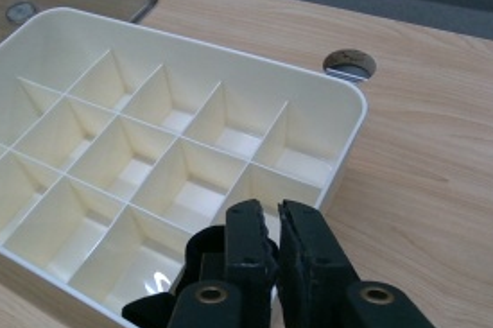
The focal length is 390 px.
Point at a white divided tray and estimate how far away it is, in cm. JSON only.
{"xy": [117, 126], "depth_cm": 30.9}
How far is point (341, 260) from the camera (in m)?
0.077
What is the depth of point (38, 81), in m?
0.357
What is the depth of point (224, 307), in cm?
6.6
